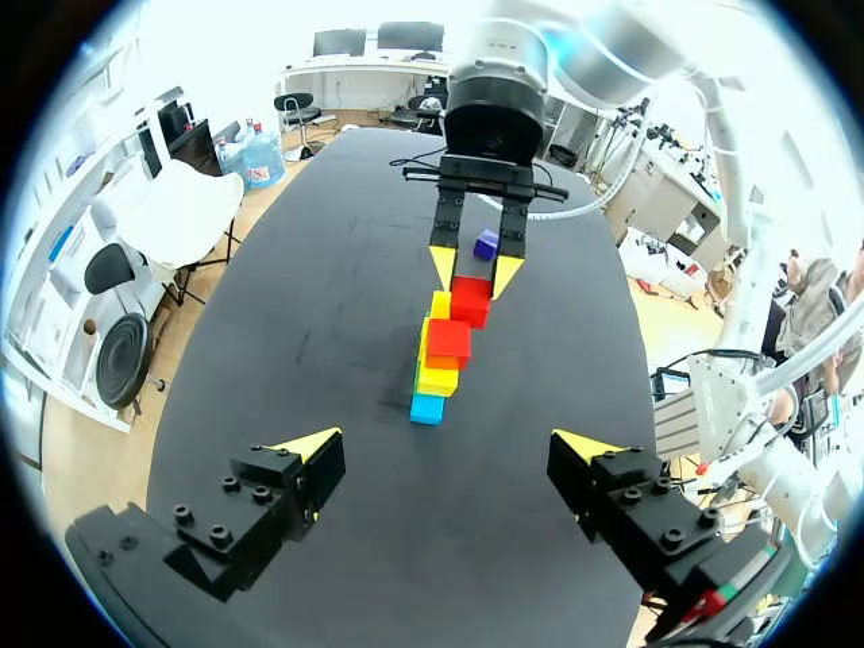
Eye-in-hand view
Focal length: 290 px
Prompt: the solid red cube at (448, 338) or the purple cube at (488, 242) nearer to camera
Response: solid red cube

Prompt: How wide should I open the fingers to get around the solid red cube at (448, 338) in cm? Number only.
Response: 3.2

